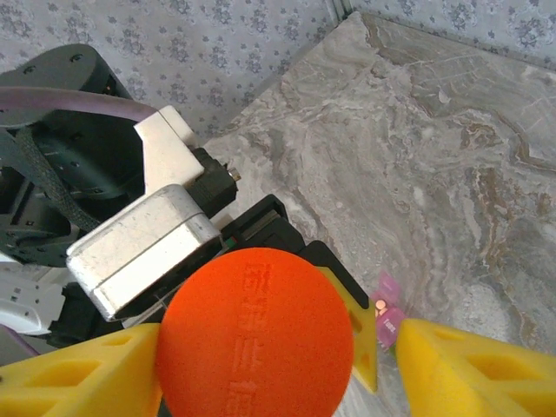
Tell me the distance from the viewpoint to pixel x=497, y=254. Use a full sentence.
The depth of pixel x=497, y=254 is 39.0 cm.

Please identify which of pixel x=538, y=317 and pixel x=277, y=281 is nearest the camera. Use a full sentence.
Looking at pixel x=538, y=317 and pixel x=277, y=281, what sits nearer the lens is pixel x=277, y=281.

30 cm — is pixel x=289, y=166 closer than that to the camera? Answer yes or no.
No

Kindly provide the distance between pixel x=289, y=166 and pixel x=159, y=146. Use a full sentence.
Pixel x=289, y=166 and pixel x=159, y=146 are 49.4 cm apart.

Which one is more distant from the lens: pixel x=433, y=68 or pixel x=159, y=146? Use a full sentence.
For pixel x=433, y=68 versus pixel x=159, y=146, the deeper object is pixel x=433, y=68.

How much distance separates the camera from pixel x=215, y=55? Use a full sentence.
The camera's distance to pixel x=215, y=55 comes out to 71.9 cm.

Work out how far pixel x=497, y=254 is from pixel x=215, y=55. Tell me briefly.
Straight-line distance, pixel x=497, y=254 to pixel x=215, y=55: 63.5 cm.

